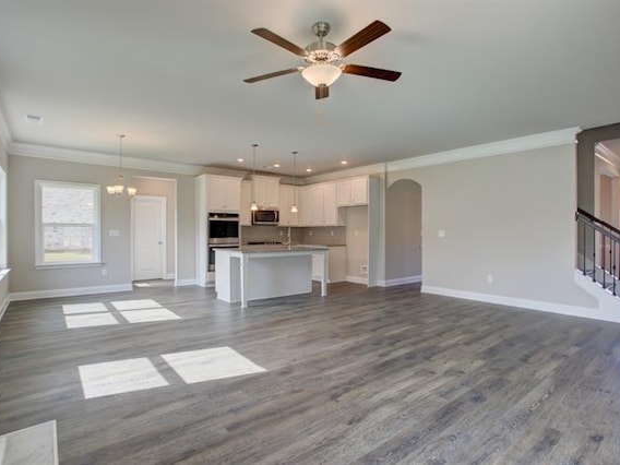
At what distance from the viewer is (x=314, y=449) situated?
2.02 metres

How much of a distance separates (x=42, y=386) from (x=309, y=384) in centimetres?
206

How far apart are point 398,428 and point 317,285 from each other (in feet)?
18.7

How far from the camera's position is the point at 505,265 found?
19.0 feet

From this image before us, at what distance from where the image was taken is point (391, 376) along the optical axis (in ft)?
9.87

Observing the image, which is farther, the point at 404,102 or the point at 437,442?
the point at 404,102

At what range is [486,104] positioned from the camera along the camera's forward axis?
409 centimetres

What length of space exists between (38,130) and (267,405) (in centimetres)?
531

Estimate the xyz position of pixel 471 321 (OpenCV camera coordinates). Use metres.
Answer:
(2.13, 1.18, 4.74)

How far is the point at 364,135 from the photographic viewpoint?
5503mm

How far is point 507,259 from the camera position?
5783 mm

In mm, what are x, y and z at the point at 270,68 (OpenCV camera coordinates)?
(-362, -1497, 3295)

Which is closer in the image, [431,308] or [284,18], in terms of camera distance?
[284,18]

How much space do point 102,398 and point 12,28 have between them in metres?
2.78

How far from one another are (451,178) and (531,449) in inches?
206

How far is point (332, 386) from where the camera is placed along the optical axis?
2816 millimetres

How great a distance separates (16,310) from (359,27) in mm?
6034

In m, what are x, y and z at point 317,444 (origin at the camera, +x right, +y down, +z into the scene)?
(0.04, 1.21, 2.06)

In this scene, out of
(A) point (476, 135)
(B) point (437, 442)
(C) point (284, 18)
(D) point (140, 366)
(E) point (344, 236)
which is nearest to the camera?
(B) point (437, 442)

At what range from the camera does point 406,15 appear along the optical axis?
2.45m

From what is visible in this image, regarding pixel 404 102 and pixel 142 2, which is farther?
pixel 404 102

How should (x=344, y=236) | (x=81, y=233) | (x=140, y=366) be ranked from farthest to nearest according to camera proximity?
(x=344, y=236), (x=81, y=233), (x=140, y=366)

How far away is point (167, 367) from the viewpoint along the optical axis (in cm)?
321
